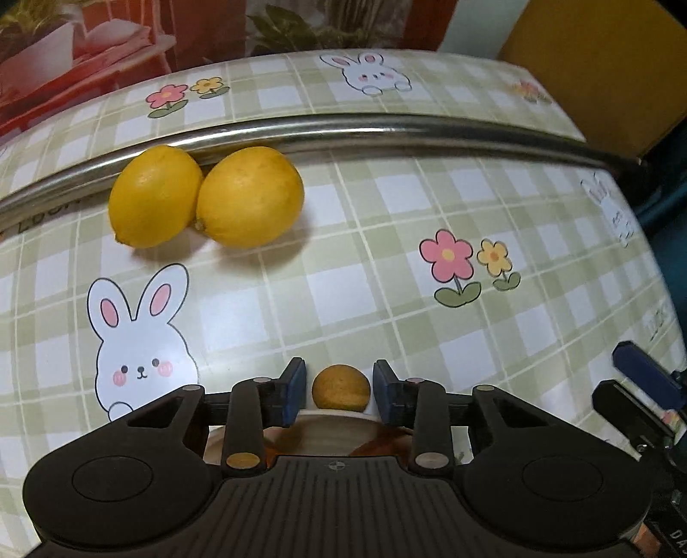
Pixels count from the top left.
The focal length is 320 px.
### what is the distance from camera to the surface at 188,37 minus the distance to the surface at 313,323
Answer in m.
0.154m

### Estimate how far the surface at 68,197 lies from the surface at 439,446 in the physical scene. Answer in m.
0.264m

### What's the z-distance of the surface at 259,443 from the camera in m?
0.068m

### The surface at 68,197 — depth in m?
0.166m

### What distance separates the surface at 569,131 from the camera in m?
0.316m

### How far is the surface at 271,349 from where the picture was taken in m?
0.173m

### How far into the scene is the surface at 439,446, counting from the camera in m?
0.066m

